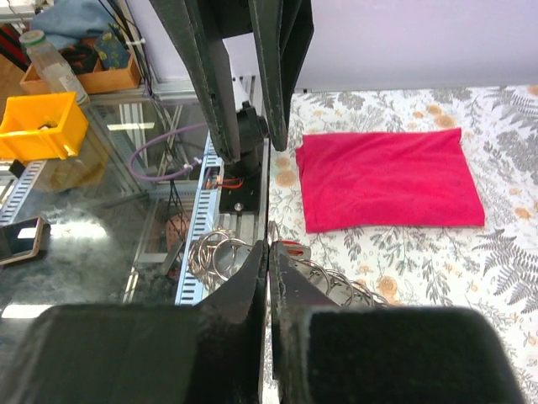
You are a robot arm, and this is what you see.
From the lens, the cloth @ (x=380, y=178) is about 22.6 inches away.
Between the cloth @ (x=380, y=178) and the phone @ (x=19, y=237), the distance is 24.8 inches.
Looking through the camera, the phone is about 22.0 inches away.
